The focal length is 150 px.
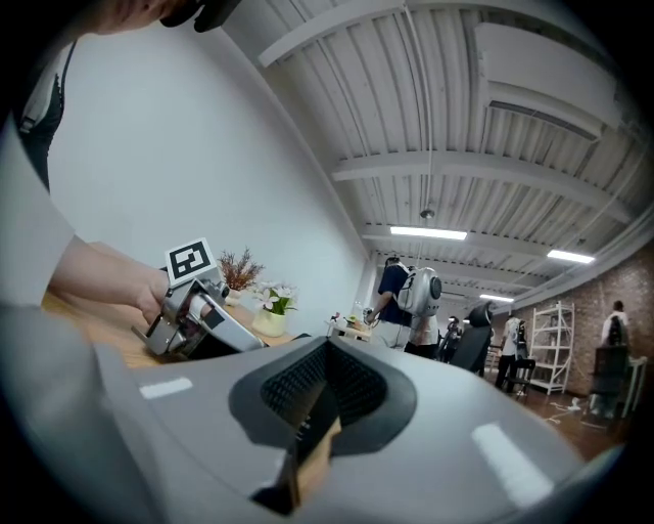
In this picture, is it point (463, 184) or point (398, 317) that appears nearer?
point (398, 317)

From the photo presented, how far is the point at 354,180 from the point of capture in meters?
2.514

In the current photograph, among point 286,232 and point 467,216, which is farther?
point 467,216

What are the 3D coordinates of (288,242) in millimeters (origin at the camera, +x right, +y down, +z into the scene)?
(-495, -217, 1863)

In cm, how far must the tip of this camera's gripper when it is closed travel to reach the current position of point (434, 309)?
130.2

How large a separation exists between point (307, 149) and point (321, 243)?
1363 millimetres

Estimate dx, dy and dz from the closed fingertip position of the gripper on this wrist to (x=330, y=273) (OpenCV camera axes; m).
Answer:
(0.041, 0.207, 2.706)

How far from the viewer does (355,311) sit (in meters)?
4.080

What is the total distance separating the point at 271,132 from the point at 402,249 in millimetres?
4028

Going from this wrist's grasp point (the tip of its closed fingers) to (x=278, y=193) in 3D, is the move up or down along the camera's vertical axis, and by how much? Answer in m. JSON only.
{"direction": "up", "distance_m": 0.792}

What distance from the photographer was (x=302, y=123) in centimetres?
152.0

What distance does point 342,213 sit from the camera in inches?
110.40

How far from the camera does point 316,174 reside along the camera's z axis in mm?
2088

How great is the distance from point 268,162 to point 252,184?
0.327 m

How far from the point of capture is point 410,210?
2700 millimetres

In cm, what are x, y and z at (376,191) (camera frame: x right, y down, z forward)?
(86.4, -122.3, 259.2)

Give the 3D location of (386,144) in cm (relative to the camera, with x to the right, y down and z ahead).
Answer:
(77.3, -152.9, 170.8)

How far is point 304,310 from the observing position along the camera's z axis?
2.314 meters

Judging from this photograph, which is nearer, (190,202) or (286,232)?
(190,202)

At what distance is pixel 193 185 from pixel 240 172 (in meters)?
0.451

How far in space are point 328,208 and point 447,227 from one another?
242.6 centimetres

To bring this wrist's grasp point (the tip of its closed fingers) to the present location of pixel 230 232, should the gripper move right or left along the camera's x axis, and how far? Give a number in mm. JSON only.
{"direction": "left", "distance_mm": 875}

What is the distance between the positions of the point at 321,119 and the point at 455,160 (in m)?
1.749

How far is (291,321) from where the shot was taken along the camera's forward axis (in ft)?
6.904

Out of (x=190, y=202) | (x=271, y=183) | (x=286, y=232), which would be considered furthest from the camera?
(x=286, y=232)

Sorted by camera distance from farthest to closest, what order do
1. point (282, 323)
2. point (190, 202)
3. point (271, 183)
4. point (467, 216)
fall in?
point (467, 216), point (271, 183), point (190, 202), point (282, 323)

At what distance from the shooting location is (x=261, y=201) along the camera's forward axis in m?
1.451
